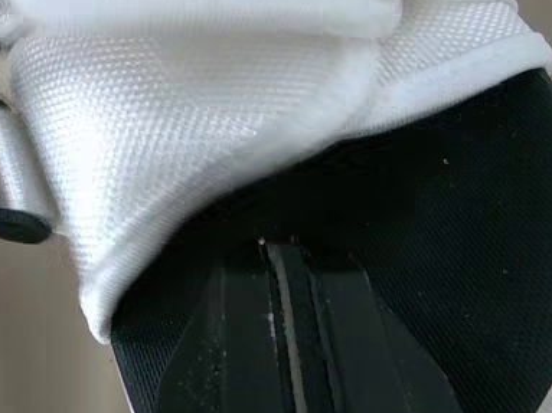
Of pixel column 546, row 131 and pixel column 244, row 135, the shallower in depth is pixel column 244, row 135.
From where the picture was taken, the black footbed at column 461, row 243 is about ten centimetres away.
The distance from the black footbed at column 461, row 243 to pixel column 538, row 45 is four centimetres.
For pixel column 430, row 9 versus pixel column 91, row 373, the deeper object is pixel column 91, row 373.
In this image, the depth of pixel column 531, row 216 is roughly ten centimetres.
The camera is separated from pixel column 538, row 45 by eleven centimetres.
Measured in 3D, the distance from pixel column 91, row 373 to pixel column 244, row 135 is seven centimetres.
